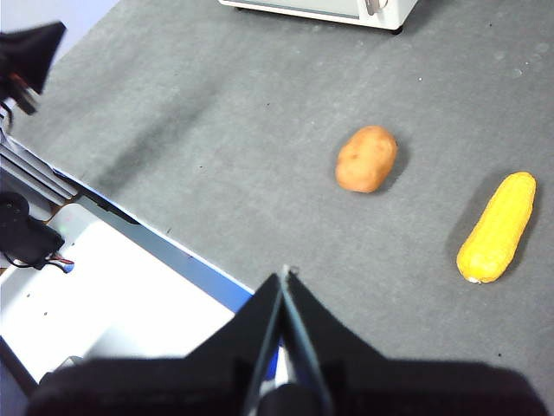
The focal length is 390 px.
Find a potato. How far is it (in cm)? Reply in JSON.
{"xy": [366, 158], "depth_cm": 44.4}
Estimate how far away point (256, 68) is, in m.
0.653
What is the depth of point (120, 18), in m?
0.861
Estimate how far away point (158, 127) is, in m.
0.652
